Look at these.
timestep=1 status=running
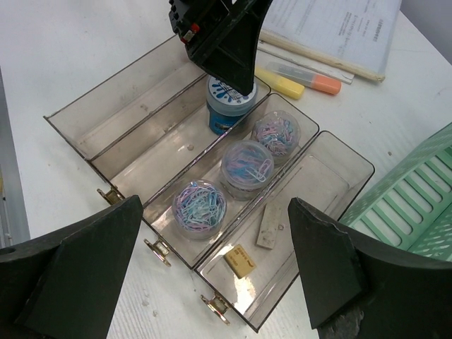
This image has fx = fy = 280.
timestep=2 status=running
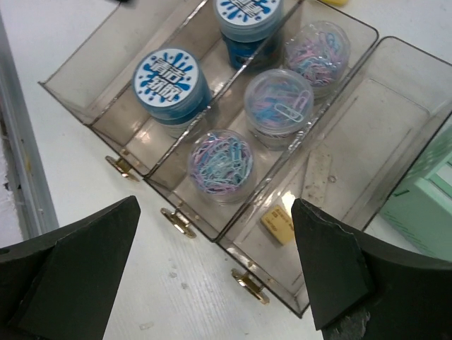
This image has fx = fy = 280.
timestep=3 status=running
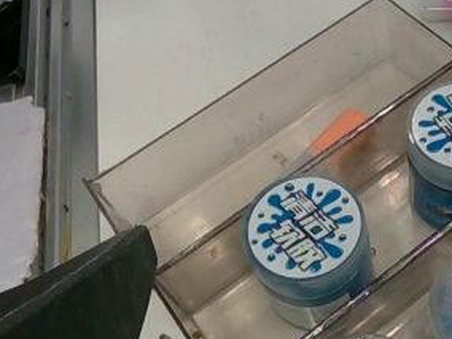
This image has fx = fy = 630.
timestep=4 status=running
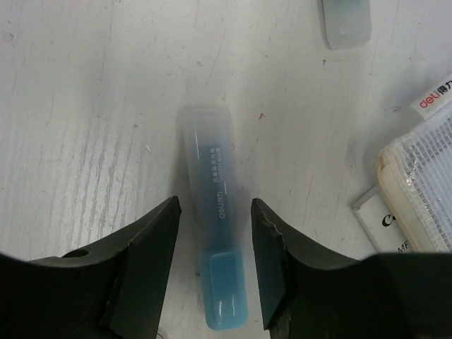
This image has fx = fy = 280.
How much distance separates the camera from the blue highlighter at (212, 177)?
Depth: 14.8 cm.
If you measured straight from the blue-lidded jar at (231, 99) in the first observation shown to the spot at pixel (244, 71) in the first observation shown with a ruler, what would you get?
Close to 5.6 cm.
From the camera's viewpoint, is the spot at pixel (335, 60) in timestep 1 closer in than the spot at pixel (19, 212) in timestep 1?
Nope
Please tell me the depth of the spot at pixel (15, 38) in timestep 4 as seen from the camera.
Roughly 13.3 cm from the viewpoint.
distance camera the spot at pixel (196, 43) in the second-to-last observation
About 51.7 cm.
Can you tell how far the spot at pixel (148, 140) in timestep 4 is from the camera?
Its depth is about 14.5 cm.
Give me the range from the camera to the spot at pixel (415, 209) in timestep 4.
I'd say 13.7 cm.
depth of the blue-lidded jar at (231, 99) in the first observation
I'd estimate 32.8 cm.
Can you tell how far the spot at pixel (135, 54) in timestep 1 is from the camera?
About 43.8 cm.
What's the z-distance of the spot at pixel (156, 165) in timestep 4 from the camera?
Around 14.6 cm.
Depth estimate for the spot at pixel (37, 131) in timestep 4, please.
It's 13.8 cm away.
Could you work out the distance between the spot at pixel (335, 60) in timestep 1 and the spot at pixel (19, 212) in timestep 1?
approx 49.9 cm
